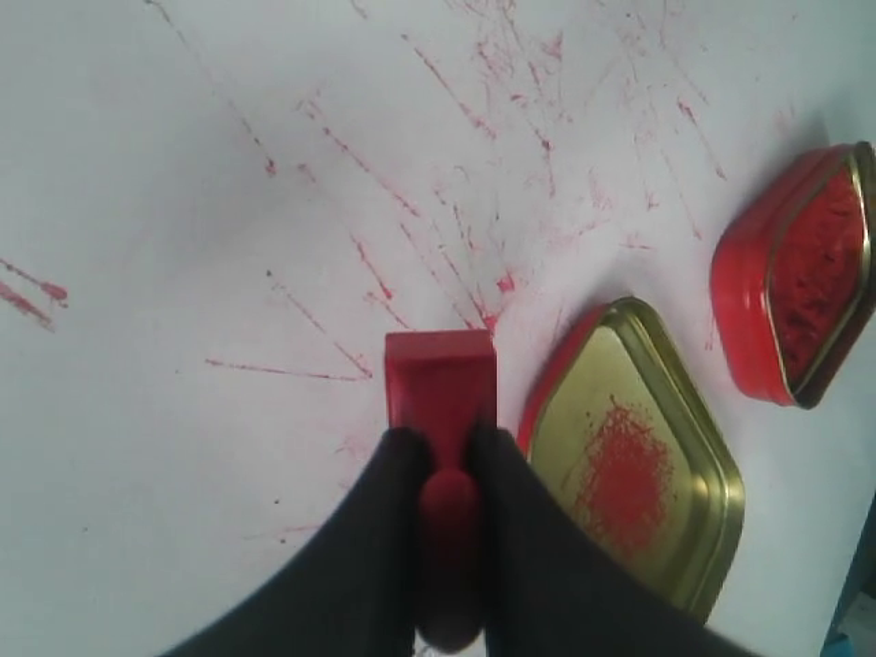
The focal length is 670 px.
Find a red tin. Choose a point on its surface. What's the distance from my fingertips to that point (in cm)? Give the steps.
Where the fingertips would meet: at (445, 477), depth ≈ 12.0 cm
Red tin: at (758, 318), depth ≈ 26.3 cm
Ahead = object depth − fingertip depth = 26.3 − 12.0 = 14.3 cm
Right of the fingertips ≈ 12.3 cm
Down from the fingertips ≈ -2.4 cm
Straight-line distance = √(ahead² + right² + down²) = √(14.3² + 12.3² + (-2.4)²) = 19.0 cm
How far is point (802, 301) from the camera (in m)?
0.319
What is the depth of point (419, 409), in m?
0.111
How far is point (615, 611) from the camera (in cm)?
6.6
